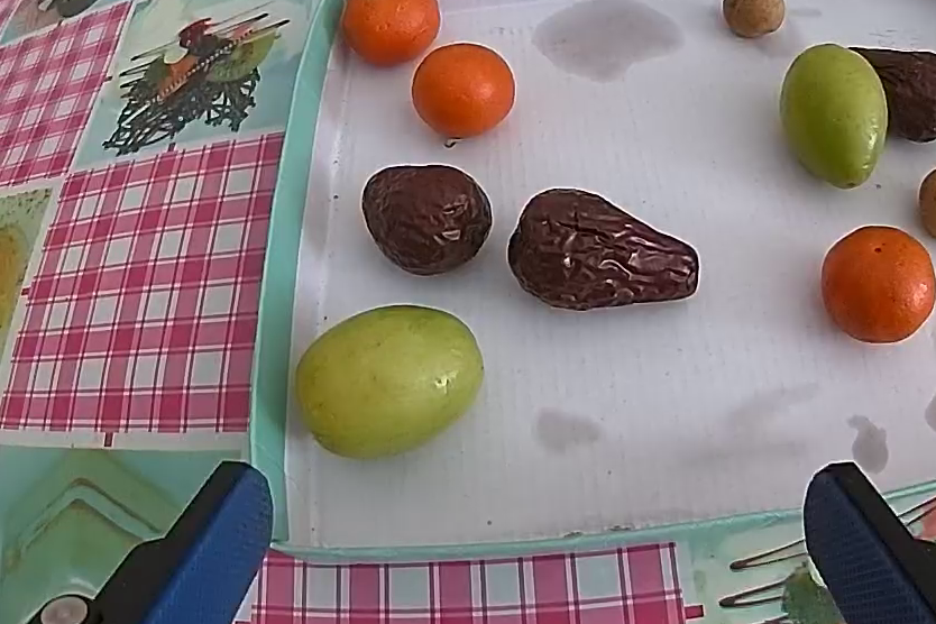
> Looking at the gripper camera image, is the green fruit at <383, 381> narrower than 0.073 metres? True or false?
true
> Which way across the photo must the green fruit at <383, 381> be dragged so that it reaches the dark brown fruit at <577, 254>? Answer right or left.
right
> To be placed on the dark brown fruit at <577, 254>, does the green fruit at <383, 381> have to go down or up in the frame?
up
